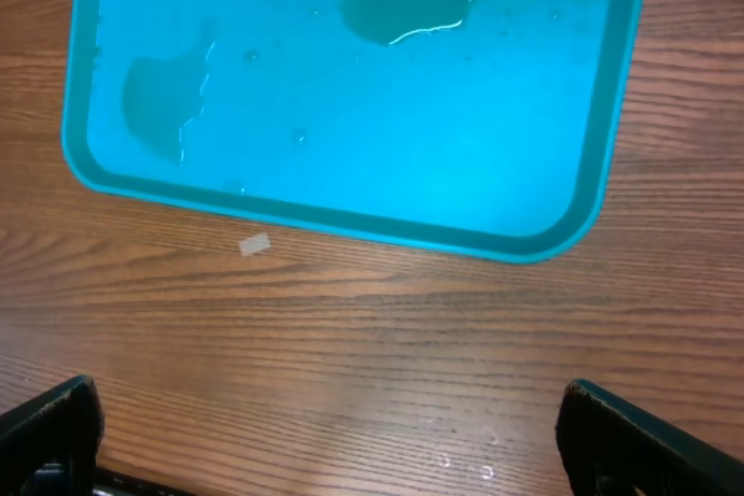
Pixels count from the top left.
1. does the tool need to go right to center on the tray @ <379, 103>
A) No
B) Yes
B) Yes
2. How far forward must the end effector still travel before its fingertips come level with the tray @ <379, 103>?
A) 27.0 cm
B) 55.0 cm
A) 27.0 cm
